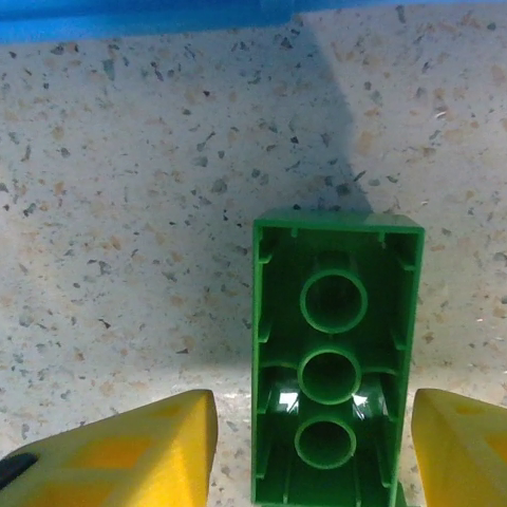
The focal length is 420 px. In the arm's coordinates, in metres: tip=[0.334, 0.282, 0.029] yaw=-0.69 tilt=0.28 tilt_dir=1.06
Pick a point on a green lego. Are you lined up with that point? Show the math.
Green lego: pixel (333, 370)
Going straight down, the gripper lands at: (314, 411)
Gap right in the image: about 0.004 m
Gap up in the image: about 0.011 m
Image right, in the arm's axes = (cos(yaw), sin(yaw)) = (cos(-0.69), sin(-0.69)) = (0.771, -0.637)
Image up, in the arm's axes = (-sin(yaw), cos(yaw)) = (0.637, 0.771)
Move = gap right * image right + gap up * image up = 0.004 * (0.771, -0.637) + 0.011 * (0.637, 0.771) = (0.010, 0.006) m
New position = tip + move = (0.334, 0.282) + (0.010, 0.006) = (0.344, 0.288) m
Distance to move = sqrt(0.010^2 + 0.006^2) = 0.012 m
Lined up (within 0.02 m)? 0.012 < 0.02, so yes
